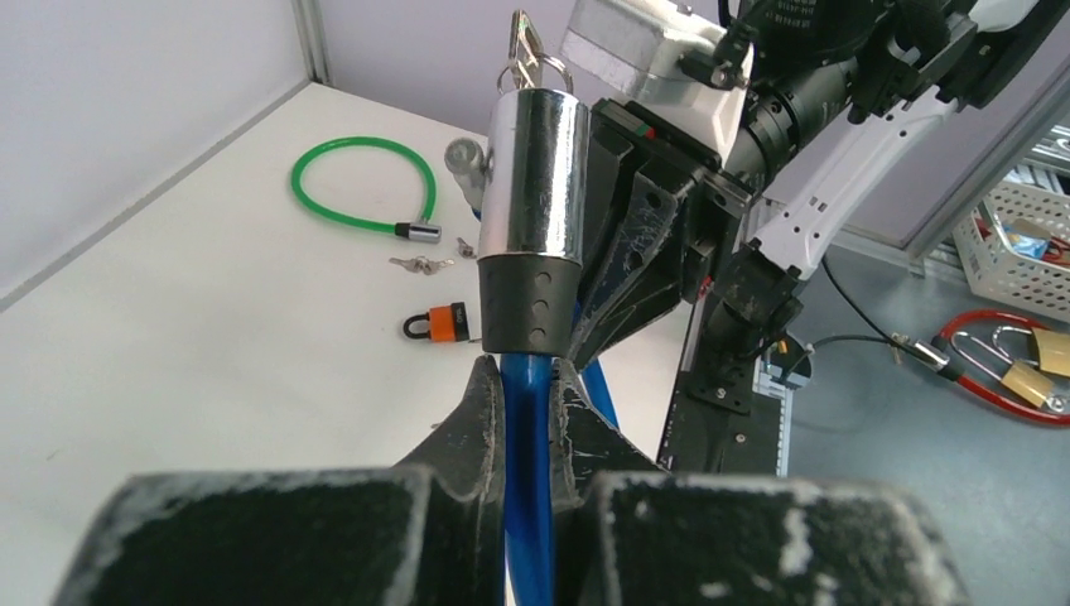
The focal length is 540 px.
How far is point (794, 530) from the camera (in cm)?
3.2
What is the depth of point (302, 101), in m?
0.882
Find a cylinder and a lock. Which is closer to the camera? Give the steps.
Cylinder: pixel (540, 125), depth ≈ 11.7 cm
Lock: pixel (1031, 385), depth ≈ 65.4 cm
Depths: 11.7 < 65.4
Answer: cylinder
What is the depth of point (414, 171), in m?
0.802
